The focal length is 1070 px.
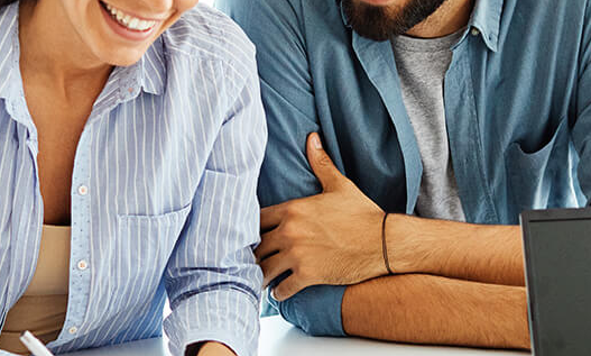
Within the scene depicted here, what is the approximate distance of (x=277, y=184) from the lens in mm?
1634

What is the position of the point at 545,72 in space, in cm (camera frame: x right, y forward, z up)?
(40, 170, 17)

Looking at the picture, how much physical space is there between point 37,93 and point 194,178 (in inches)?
9.6

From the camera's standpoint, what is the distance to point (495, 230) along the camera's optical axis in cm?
155

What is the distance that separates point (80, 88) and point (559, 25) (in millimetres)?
754

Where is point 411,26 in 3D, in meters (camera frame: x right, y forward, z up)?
(0.18, 1.71, 0.24)

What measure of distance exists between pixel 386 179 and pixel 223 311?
0.41m

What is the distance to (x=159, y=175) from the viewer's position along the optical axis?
145cm

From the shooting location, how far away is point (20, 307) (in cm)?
150

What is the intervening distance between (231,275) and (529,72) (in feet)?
1.94

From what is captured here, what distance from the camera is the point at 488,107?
172cm

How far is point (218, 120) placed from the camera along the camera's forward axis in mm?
1494

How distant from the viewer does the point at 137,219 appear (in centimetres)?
145

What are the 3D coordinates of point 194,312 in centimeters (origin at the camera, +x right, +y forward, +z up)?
(-13, 143, -18)

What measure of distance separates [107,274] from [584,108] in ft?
2.58

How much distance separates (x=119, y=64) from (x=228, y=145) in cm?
20

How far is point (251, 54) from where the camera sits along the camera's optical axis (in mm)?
1572

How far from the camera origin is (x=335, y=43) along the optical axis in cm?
169
